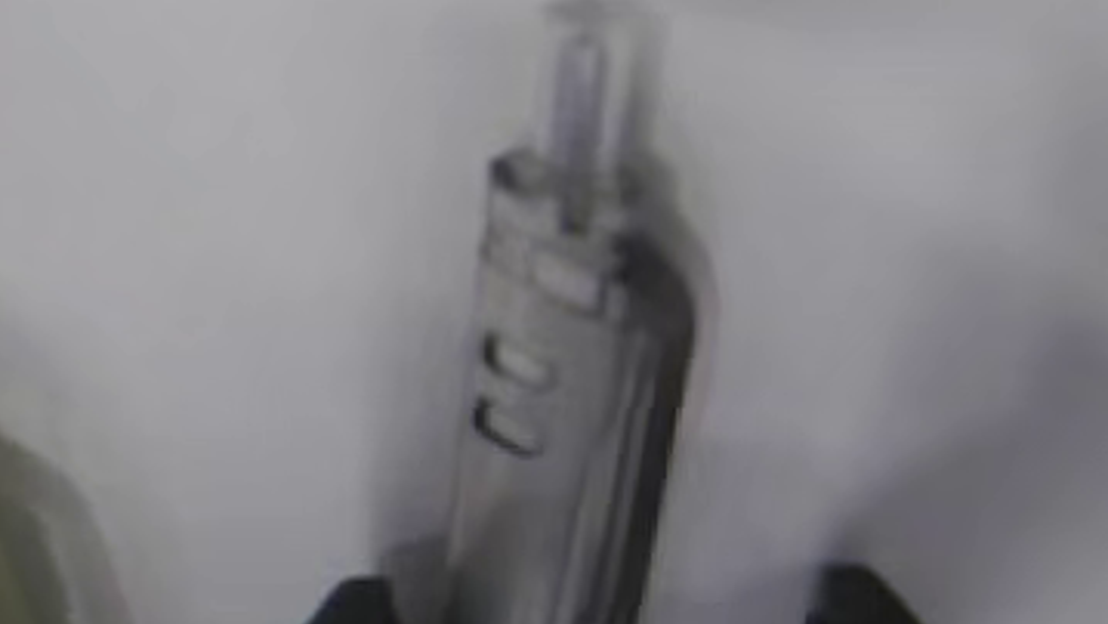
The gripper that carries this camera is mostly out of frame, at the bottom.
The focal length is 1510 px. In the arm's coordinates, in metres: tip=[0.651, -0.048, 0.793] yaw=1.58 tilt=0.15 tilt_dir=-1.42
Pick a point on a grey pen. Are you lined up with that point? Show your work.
Grey pen: pixel (557, 427)
Spot straight below the gripper: (596, 617)
Error right in the image ≈ -0.002 m
Error up in the image ≈ 0.023 m
Image right, in the arm's axes = (cos(yaw), sin(yaw)) = (cos(1.58), sin(1.58)) = (-0.009, 1.000)
Image up, in the arm's axes = (-sin(yaw), cos(yaw)) = (-1.000, -0.009)
Move = error right * image right + error up * image up = -0.002 * (-0.009, 1.000) + 0.023 * (-1.000, -0.009) = (-0.023, -0.002) m
Goal = tip + move = (0.651, -0.048) + (-0.023, -0.002) = (0.628, -0.050) m
Length of the move = sqrt((-0.023)^2 + (-0.002)^2) = 0.023 m
Lined up (within 0.02 m)? 0.023 >= 0.02, so no
